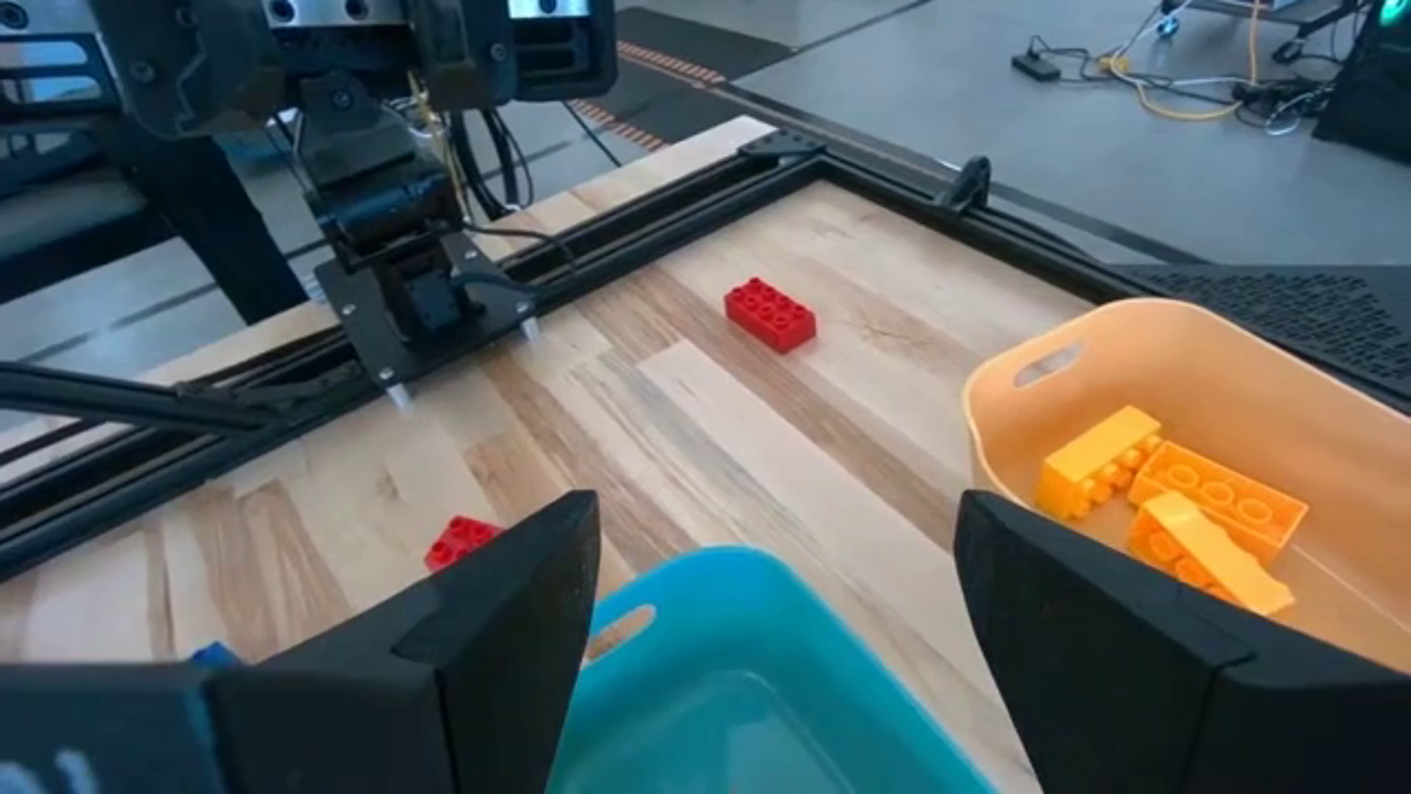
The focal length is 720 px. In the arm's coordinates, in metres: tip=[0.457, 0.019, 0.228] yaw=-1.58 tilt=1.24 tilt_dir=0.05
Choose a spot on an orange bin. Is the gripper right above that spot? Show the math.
Orange bin: at (1246, 406)
Spot straight below the gripper: below the picture
Gap right in the picture ≈ 0.218 m
Gap up in the picture ≈ 0.190 m
Picture right, in the arm's axes = (cos(yaw), sin(yaw)) = (cos(-1.58), sin(-1.58)) = (-0.009, -1.000)
Picture up, in the arm's axes = (-sin(yaw), cos(yaw)) = (1.000, -0.009)
Move = gap right · picture right + gap up · picture up = 0.218 · (-0.009, -1.000) + 0.190 · (1.000, -0.009) = (0.188, -0.220) m
New position = tip + move = (0.457, 0.019) + (0.188, -0.220) = (0.645, -0.201) m
Length of the move = √(0.188² + (-0.220)²) = 0.289 m
Lined up (within 0.02 m)? 0.289 ≥ 0.02, so no
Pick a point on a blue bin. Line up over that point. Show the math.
Blue bin: at (741, 704)
Spot straight below the gripper: below the picture
Gap right in the picture ≈ -0.039 m
Gap up in the picture ≈ 0.083 m
Picture right, in the arm's axes = (cos(yaw), sin(yaw)) = (cos(-1.58), sin(-1.58)) = (-0.009, -1.000)
Picture up, in the arm's axes = (-sin(yaw), cos(yaw)) = (1.000, -0.009)
Move = gap right · picture right + gap up · picture up = -0.039 · (-0.009, -1.000) + 0.083 · (1.000, -0.009) = (0.083, 0.038) m
New position = tip + move = (0.457, 0.019) + (0.083, 0.038) = (0.540, 0.057) m
Length of the move = √(0.083² + 0.038²) = 0.091 m
Lined up to begin with (within 0.02 m)? 0.091 ≥ 0.02, so no
